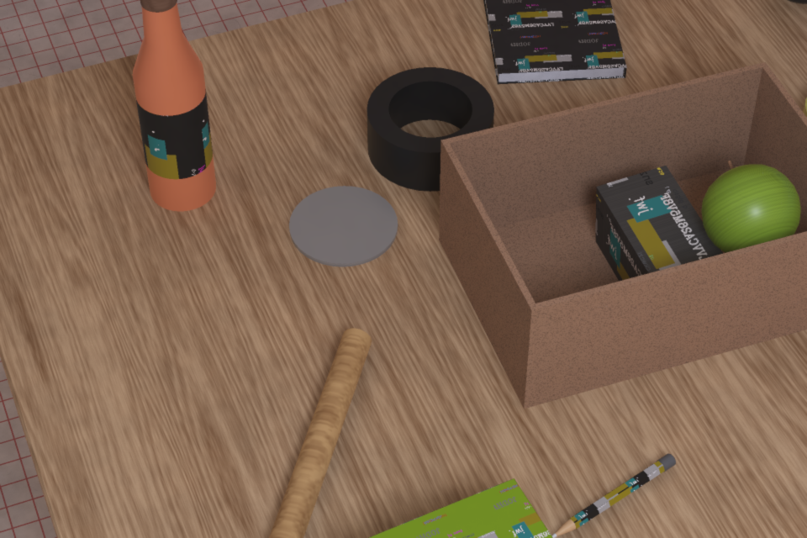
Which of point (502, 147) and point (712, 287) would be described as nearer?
point (712, 287)

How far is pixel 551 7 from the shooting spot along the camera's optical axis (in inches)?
69.00

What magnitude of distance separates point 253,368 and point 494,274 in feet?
0.708

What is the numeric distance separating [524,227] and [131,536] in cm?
45.1

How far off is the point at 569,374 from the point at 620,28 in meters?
0.476

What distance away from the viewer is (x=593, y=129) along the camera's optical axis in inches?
59.59

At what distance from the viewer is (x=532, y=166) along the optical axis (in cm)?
152.0

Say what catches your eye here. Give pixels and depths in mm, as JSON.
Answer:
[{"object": "coaster", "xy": [343, 226], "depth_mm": 1561}]

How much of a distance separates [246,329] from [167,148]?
0.175 metres

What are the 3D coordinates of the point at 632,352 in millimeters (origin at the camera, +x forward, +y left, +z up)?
(1422, -184, -67)

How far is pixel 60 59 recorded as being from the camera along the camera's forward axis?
2.857m

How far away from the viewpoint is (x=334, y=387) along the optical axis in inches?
55.48

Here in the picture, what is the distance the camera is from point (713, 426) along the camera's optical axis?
4.640ft

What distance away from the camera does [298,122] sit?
5.446ft

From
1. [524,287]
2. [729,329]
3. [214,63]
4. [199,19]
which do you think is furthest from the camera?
[199,19]

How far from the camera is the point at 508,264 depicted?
53.99 inches

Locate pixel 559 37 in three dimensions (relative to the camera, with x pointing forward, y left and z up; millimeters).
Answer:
(1722, -152, 226)

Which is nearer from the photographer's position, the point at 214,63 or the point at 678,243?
the point at 678,243
